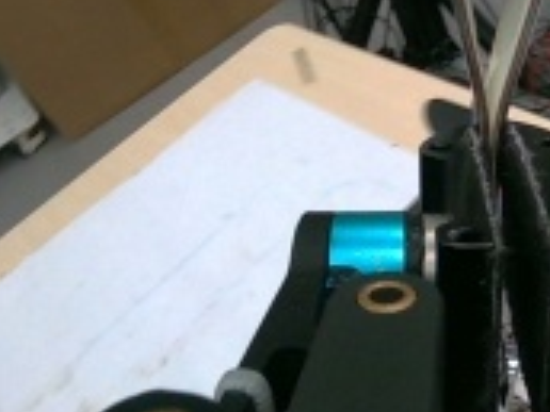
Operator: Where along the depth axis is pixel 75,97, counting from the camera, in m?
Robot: 1.930 m.
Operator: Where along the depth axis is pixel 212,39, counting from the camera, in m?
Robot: 2.054 m.
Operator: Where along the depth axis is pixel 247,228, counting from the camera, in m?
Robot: 0.508 m.
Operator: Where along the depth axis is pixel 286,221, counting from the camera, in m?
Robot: 0.493 m.
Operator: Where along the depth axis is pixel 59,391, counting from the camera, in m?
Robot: 0.485 m.
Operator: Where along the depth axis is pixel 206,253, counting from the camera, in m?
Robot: 0.509 m.
